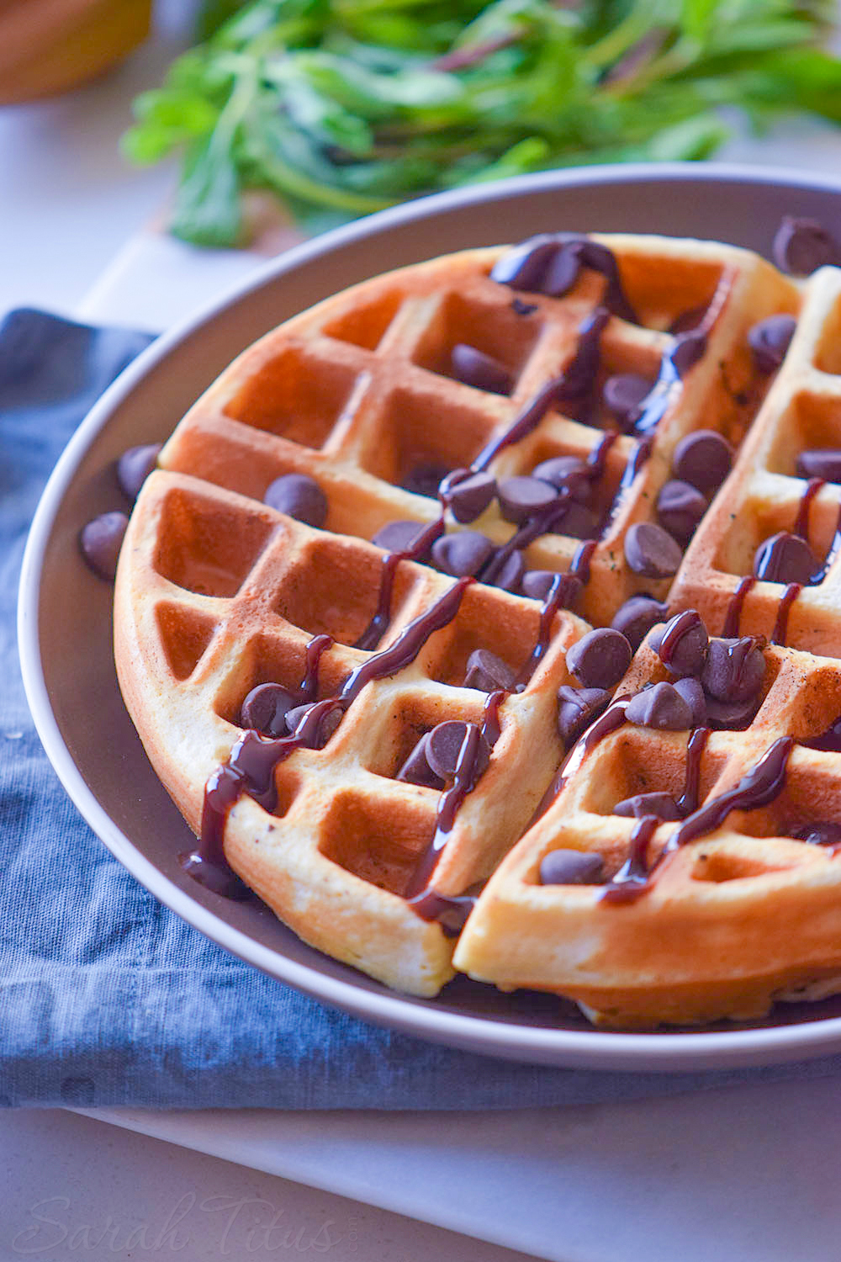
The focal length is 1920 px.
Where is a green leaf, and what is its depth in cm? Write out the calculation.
Location: (208, 197)
Endpoints: (207, 245), (211, 136)
Span in pixels = √((211 − 207)² + (245 − 136)²) = 109 px
True span ≈ 2.8 cm
Depth = focal length × true span / span in pixels = 1920 × 2.8 / 109 = 49.3 cm
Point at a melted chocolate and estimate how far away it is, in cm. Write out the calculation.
Location: (274, 752)
Endpoints: (183, 861), (470, 578)
Span in pixels = √((470 − 183)² + (861 − 578)²) = 403 px
True span ≈ 6.8 cm
Depth = focal length × true span / span in pixels = 1920 × 6.8 / 403 = 32.4 cm
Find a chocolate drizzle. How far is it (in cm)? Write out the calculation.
Location: (467, 780)
Endpoints: (421, 916), (558, 575)
Span in pixels = √((558 − 421)² + (916 − 575)²) = 367 px
True span ≈ 6.0 cm
Depth = focal length × true span / span in pixels = 1920 × 6.0 / 367 = 31.4 cm
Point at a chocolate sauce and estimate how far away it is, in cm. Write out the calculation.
Location: (485, 456)
Endpoints: (367, 650), (609, 315)
Span in pixels = √((609 − 367)² + (650 − 315)²) = 413 px
True span ≈ 7.9 cm
Depth = focal length × true span / span in pixels = 1920 × 7.9 / 413 = 36.7 cm
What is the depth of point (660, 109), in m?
0.49
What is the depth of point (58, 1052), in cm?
32.1
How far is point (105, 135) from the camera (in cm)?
57.8
